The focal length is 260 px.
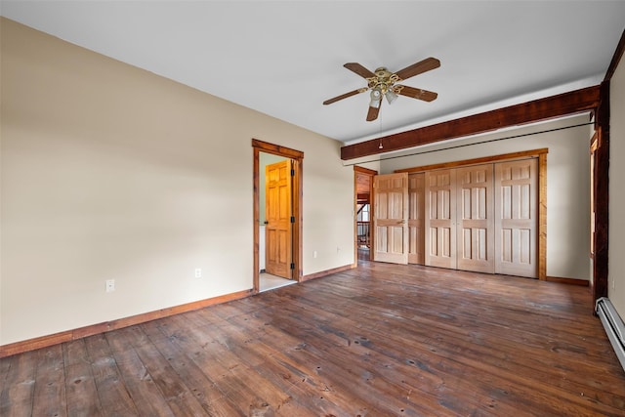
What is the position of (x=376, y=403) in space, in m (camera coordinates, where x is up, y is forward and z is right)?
(-1.16, 1.52, 0.38)

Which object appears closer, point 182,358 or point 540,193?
point 182,358

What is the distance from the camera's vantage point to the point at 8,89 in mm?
2041

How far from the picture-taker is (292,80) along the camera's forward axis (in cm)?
289

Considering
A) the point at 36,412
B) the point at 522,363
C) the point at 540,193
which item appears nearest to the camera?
the point at 36,412

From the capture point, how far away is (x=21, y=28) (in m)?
2.09

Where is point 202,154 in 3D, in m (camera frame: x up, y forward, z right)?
(0.66, 3.16, -1.36)

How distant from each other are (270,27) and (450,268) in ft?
16.9

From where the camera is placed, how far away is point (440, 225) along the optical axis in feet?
17.5

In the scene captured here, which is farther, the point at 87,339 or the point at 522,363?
the point at 87,339

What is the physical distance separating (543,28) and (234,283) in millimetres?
4064

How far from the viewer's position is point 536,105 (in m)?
3.11

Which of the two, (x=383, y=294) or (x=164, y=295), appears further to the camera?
(x=383, y=294)

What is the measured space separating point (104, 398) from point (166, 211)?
1742 mm

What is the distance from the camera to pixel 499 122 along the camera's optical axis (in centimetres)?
334

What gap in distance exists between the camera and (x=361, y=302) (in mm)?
3299

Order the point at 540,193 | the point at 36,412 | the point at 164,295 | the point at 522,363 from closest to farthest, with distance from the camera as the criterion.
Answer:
the point at 36,412 < the point at 522,363 < the point at 164,295 < the point at 540,193

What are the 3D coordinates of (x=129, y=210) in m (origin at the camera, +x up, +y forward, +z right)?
(-0.02, 2.59, -1.86)

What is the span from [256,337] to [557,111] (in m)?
4.13

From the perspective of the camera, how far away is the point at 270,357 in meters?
2.02

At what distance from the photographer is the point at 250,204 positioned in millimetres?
3617

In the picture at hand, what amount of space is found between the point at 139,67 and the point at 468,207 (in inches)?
220

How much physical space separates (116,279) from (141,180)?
3.33 feet
